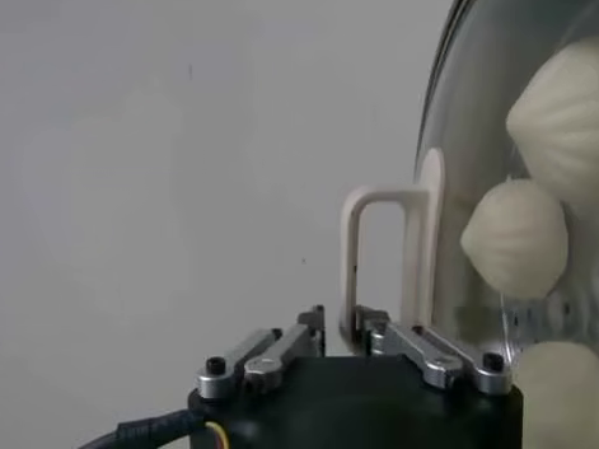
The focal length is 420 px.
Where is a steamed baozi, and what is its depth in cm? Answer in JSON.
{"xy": [514, 233], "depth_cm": 23.9}
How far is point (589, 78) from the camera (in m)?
0.165
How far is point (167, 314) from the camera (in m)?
0.538
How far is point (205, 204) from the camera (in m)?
0.508
